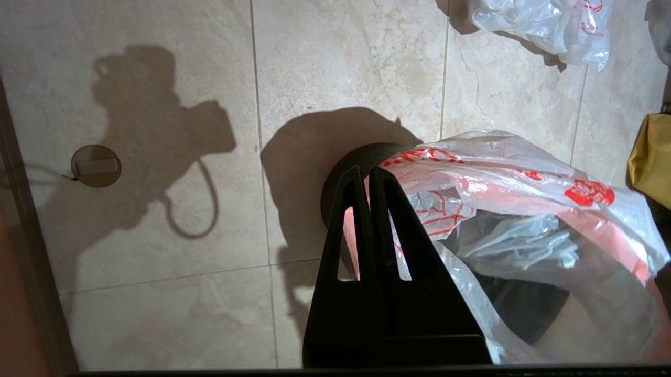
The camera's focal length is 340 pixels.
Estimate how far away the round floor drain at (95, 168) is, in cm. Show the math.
Actual size ≈ 5.8 cm
Opposite edges: (95, 144), (95, 187)
Size in pixels = 187 - 144 = 43 px
Distance = focal length × actual size / size in pixels = 340 × 5.8 / 43 = 45.9 cm
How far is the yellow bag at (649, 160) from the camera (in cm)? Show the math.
Actual size ≈ 16.6 cm
Opposite edges: (649, 114), (649, 196)
Size in pixels = 196 - 114 = 82 px
Distance = focal length × actual size / size in pixels = 340 × 16.6 / 82 = 68.8 cm
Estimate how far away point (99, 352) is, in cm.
52.9
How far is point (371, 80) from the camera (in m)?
0.530
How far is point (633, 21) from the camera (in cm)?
63.0
